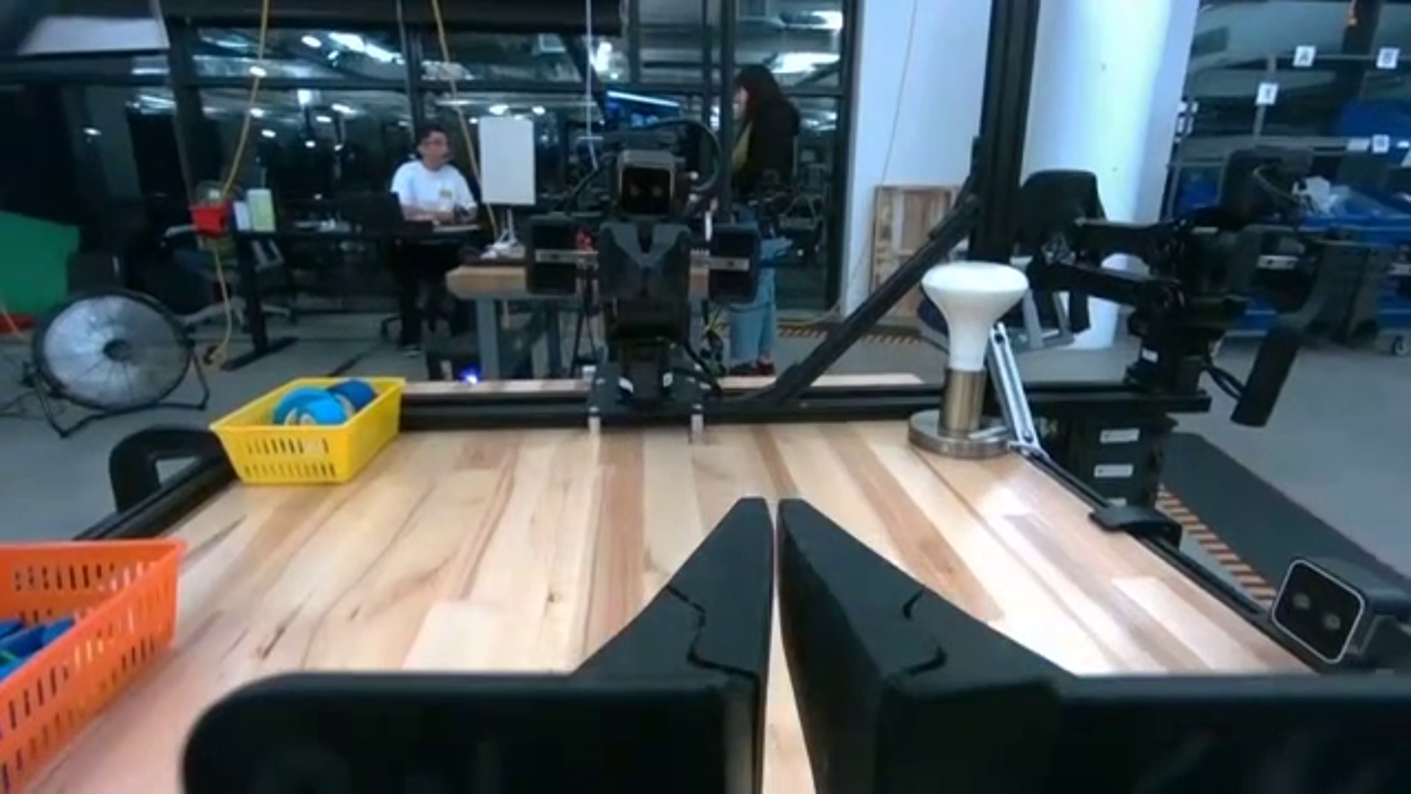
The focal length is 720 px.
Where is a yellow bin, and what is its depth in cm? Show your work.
Position in the image: (281, 455)
Endpoints: (214, 431), (397, 431)
Span in the image = 397 − 214 = 183 px
True span ≈ 15.5 cm
Depth = focal length × true span / span in the image = 720 × 15.5 / 183 = 61.0 cm
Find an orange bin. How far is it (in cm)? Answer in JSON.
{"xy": [56, 680], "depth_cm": 31.4}
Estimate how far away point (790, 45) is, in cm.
458.9
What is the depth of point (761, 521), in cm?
9.6
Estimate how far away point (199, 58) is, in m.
4.193
